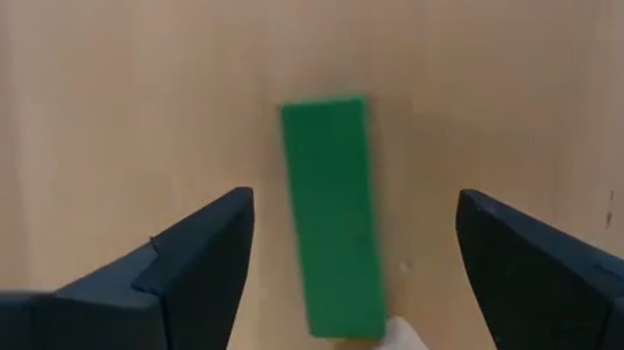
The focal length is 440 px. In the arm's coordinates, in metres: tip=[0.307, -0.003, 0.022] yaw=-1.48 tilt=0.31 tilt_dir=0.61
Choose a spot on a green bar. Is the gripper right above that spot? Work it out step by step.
Green bar: at (325, 125)
Going straight down, the gripper lands at: (361, 193)
Offset right in the picture ~ -0.010 m
Offset up in the picture ~ 0.021 m
Picture right, in the arm's axes = (cos(yaw), sin(yaw)) = (cos(-1.48), sin(-1.48)) = (0.091, -0.996)
Picture up, in the arm's axes = (-sin(yaw), cos(yaw)) = (0.996, 0.091)
Move = offset right * picture right + offset up * picture up = -0.010 * (0.091, -0.996) + 0.021 * (0.996, 0.091) = (0.020, 0.012) m
Goal = tip + move = (0.307, -0.003) + (0.020, 0.012) = (0.327, 0.009) m
Length of the move = sqrt(0.020**2 + 0.012**2) = 0.023 m
Lined up (within 0.02 m)? 0.023 >= 0.02, so no
